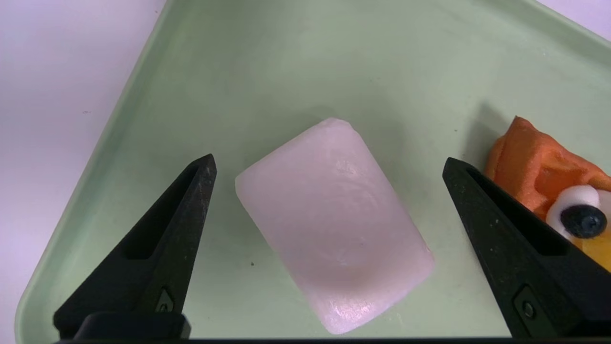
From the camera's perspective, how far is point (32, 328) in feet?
0.499

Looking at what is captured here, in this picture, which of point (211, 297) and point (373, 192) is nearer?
point (373, 192)

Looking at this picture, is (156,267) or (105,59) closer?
(156,267)

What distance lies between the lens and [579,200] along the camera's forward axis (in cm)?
12.2

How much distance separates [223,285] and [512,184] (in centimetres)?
14.6

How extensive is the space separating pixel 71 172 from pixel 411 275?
173 millimetres

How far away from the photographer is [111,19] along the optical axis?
0.502 feet

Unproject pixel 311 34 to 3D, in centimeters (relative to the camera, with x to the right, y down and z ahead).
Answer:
(0.4, -7.2, 15.8)

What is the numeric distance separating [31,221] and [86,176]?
3.6 centimetres

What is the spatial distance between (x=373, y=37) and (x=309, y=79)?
4.0 centimetres

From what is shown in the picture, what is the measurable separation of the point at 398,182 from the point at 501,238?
79mm

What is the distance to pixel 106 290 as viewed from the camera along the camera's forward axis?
2.58 inches

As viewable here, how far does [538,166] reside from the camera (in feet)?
0.428

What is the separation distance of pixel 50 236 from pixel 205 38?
127 millimetres

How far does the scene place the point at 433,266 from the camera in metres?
0.142

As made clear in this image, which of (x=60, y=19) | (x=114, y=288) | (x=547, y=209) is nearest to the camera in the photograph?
(x=114, y=288)

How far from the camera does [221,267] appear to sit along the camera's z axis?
0.158m

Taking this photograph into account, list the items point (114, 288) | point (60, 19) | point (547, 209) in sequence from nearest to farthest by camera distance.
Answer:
point (114, 288) < point (547, 209) < point (60, 19)

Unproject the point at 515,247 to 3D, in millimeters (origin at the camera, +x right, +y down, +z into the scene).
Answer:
(55, 19, 80)

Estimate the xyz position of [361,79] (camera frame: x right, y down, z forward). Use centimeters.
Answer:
(2.9, -4.9, 16.1)

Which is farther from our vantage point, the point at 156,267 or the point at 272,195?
the point at 272,195

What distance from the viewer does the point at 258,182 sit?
134 millimetres

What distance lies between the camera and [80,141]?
0.153 meters
